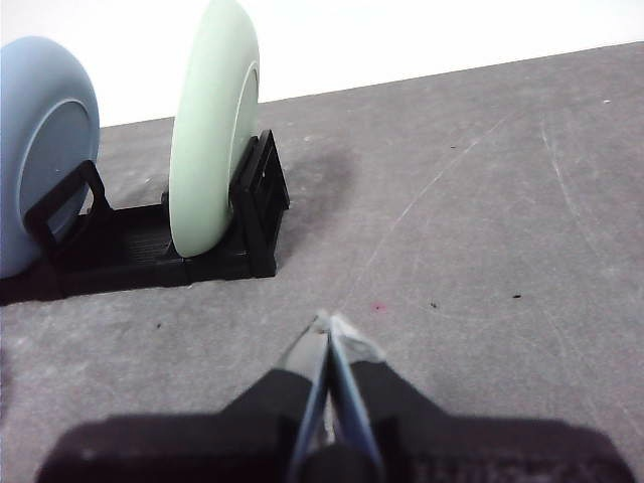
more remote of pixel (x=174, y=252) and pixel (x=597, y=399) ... pixel (x=174, y=252)
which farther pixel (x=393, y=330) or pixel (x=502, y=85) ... pixel (x=502, y=85)
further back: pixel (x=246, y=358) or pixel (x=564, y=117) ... pixel (x=564, y=117)
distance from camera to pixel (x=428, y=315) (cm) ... 29.7
